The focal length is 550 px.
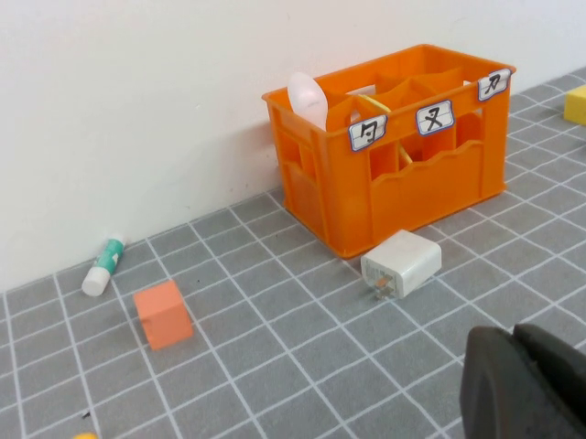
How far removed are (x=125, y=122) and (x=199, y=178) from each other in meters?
0.104

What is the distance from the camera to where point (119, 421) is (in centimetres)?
40.5

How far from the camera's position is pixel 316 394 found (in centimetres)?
39.6

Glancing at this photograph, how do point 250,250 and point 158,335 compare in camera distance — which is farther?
point 250,250

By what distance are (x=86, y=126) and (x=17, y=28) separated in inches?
4.04

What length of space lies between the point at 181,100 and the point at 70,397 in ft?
0.992

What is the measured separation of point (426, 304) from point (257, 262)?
171 mm

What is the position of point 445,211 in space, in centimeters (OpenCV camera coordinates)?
(15.4, -1.6, 55.0)

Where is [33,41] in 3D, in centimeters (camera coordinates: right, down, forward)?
(-22.2, -16.1, 48.3)

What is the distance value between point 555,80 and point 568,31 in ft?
0.224

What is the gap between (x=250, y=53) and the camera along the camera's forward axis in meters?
0.580

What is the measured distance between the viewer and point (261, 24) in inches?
22.45

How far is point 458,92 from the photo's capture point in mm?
484

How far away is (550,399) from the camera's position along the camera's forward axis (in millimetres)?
82

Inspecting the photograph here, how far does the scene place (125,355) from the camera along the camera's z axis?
18.22 inches

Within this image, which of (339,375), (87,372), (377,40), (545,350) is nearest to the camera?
(545,350)

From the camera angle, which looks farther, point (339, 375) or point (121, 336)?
point (121, 336)

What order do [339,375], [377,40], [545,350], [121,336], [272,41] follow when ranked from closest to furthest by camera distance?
[545,350] → [339,375] → [121,336] → [272,41] → [377,40]

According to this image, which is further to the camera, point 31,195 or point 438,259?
point 31,195

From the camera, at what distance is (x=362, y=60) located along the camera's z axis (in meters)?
0.647

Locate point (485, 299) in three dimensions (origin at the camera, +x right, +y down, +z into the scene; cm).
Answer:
(15.8, 5.8, 44.9)

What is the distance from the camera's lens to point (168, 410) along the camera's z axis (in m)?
0.406

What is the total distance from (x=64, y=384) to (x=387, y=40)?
1.630 feet
